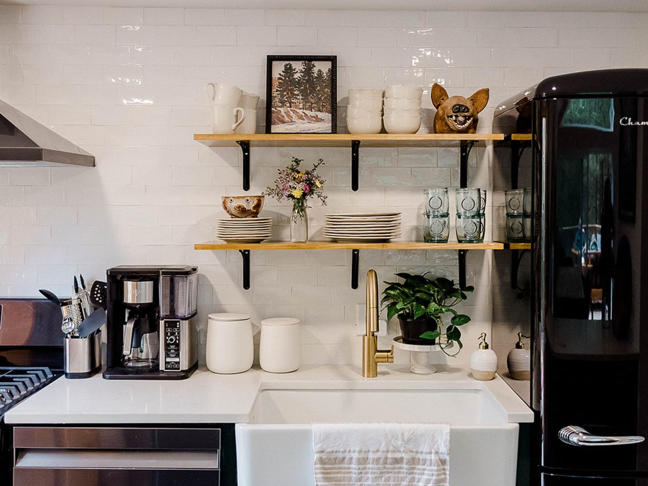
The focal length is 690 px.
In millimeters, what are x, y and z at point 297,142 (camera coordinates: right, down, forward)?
(-102, -388, 2638)

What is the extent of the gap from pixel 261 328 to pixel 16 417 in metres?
0.96

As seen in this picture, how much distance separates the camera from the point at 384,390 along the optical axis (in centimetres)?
259

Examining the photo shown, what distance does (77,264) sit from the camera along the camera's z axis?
2719 mm

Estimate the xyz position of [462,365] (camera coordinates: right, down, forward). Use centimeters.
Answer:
(56, 49, 282)

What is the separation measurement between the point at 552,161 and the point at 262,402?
1.31 meters

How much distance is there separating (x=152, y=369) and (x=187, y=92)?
42.8 inches

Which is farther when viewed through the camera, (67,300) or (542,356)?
(67,300)

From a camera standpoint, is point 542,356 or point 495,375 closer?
point 542,356

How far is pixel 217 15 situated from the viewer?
8.81ft

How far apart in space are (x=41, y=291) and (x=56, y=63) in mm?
903

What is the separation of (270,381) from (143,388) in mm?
459

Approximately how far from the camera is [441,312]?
258 cm

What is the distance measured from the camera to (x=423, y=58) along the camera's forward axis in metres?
2.74

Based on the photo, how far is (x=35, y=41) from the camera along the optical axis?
8.68ft

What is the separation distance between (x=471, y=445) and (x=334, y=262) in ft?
3.10

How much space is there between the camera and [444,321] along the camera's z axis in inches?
110

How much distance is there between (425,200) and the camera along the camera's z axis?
257 centimetres

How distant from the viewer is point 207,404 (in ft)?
7.26

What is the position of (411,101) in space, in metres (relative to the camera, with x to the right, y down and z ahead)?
(0.32, -0.52, 2.51)
